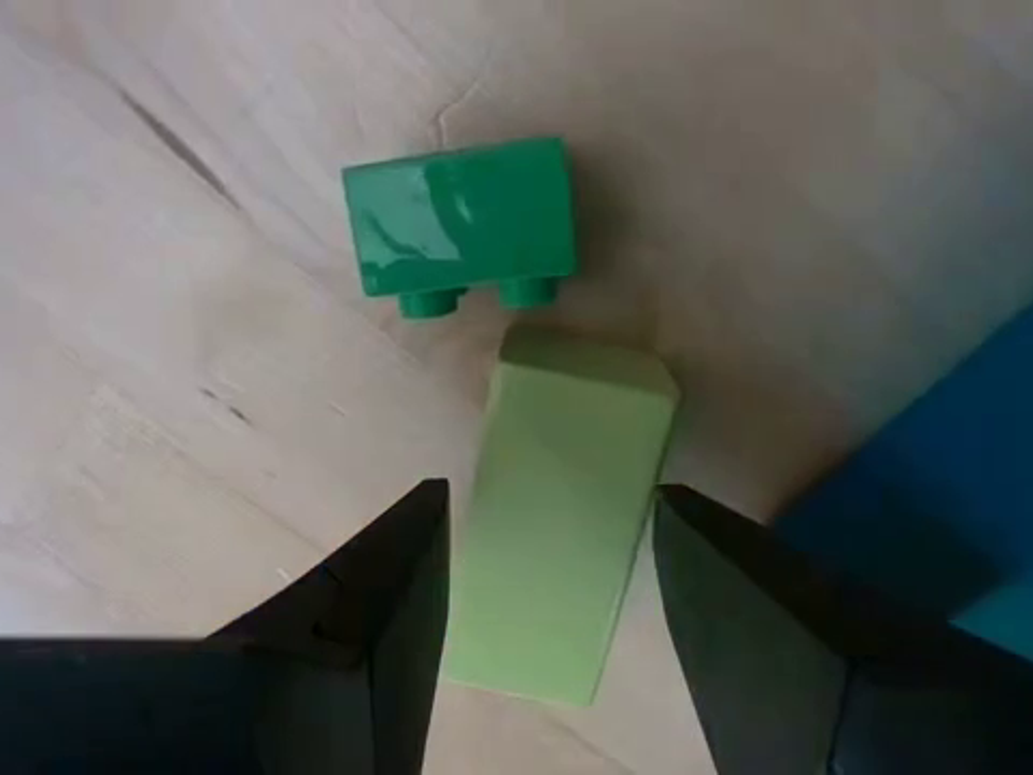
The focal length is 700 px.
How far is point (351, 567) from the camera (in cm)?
7.5
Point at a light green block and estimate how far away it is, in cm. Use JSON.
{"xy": [562, 506], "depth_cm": 11.5}
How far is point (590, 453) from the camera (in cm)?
11.2
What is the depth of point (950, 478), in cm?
11.2
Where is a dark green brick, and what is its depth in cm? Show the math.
Position in the image: (455, 220)
Opposite edges: (356, 247), (573, 216)
Size in pixels = √((573 - 356)² + (247 - 216)²) = 219 px
Real size ≈ 3.2 cm
Depth = focal length · real size / size in pixels = 700 · 3.2 / 219 = 10.2 cm
